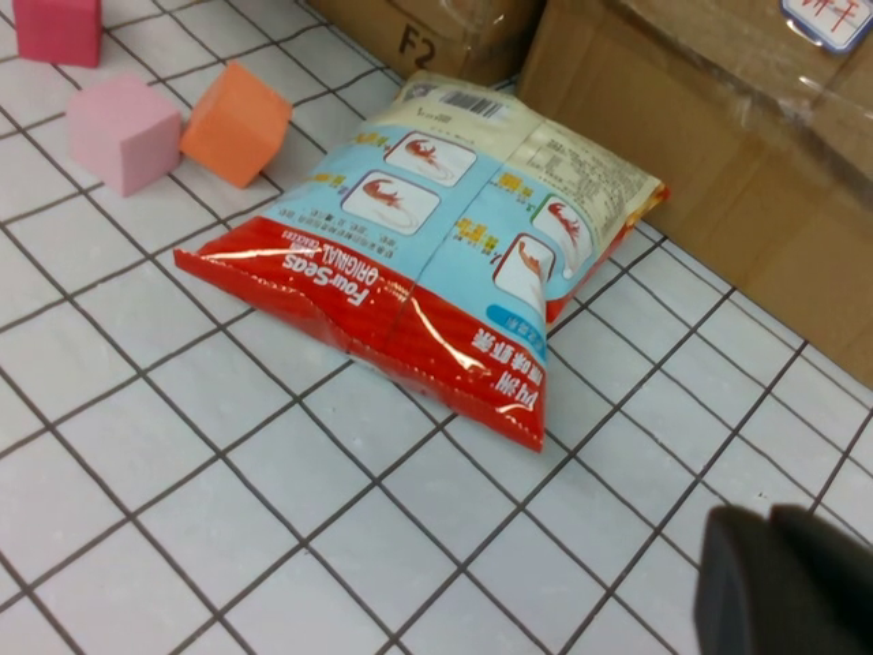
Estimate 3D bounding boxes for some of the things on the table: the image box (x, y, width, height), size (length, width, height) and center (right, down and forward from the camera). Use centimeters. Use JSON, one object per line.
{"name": "shrimp cracker bag", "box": [176, 72, 491, 380], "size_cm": [18.3, 15.3, 6.6], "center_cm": [0.7, -4.6, 38.6]}
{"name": "pink cube", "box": [67, 74, 114, 122], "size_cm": [3.8, 3.8, 3.4], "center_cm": [-14.3, -8.5, 38.2]}

